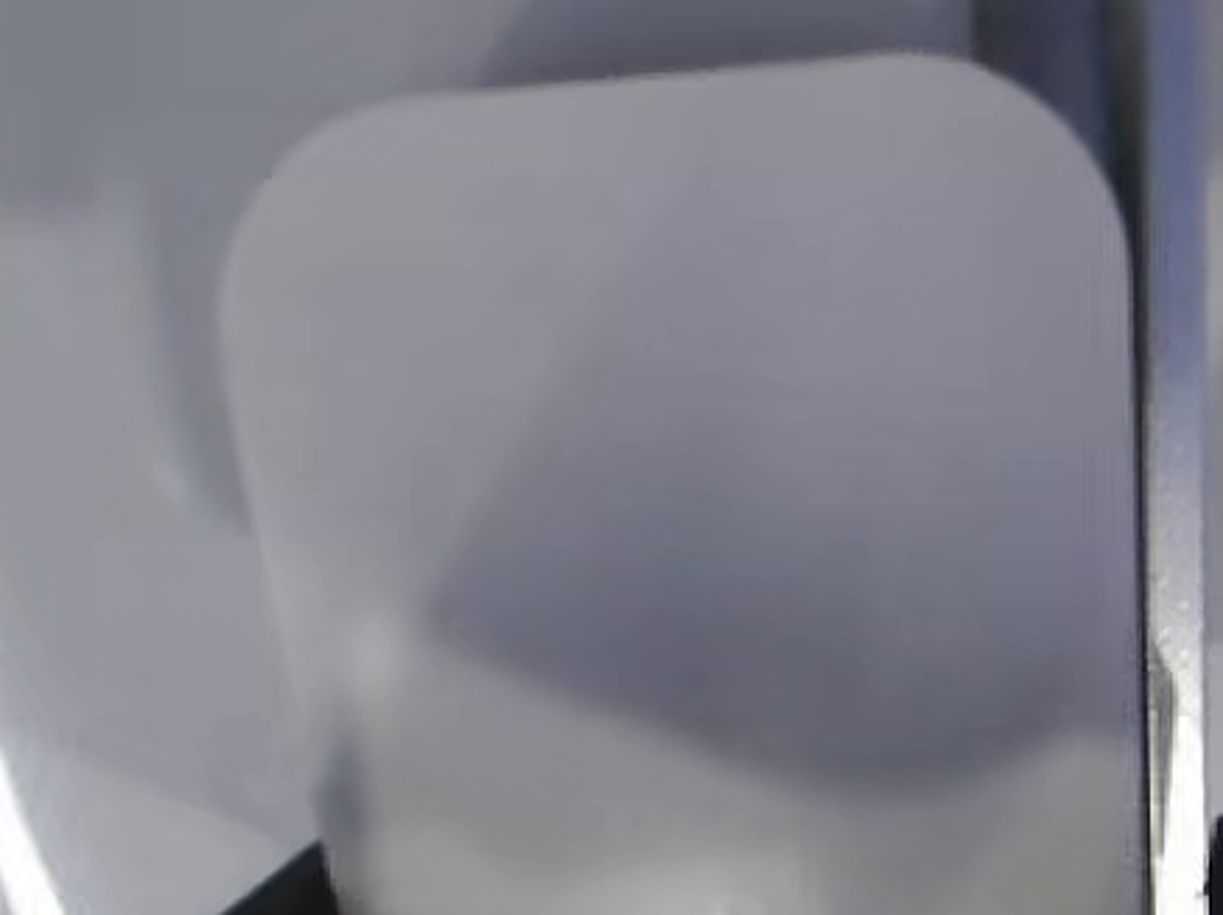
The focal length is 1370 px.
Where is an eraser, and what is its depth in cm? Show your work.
Pixel: (701, 619)
Opposite edges: (312, 714), (1137, 696)
Apparent size = √((1137 - 312)² + (714 - 696)²) = 825 px
Physical size ≈ 5.9 cm
Distance from the camera = focal length × physical size / apparent size = 1370 × 5.9 / 825 = 9.8 cm
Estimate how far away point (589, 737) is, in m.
0.10
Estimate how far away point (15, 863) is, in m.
0.14
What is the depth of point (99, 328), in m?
0.12
